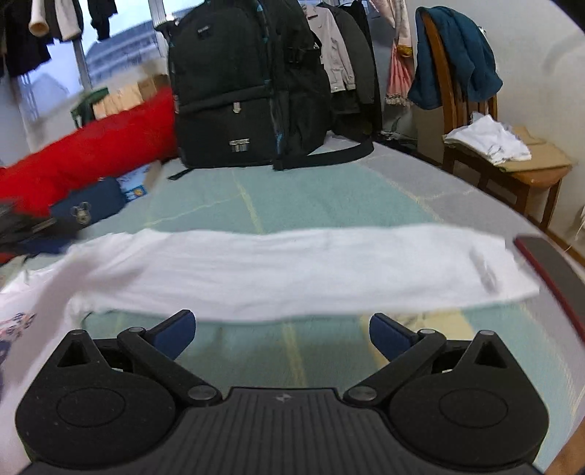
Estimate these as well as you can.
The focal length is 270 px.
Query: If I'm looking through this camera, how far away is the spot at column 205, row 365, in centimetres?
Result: 17.9 cm.
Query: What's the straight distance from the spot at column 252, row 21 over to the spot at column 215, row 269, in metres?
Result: 0.437 m.
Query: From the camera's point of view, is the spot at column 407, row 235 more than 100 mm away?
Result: Yes.
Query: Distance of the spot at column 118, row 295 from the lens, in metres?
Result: 0.233 m.
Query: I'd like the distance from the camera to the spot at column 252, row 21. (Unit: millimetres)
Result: 353 mm.
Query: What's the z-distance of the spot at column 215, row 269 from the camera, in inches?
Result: 9.9 in.
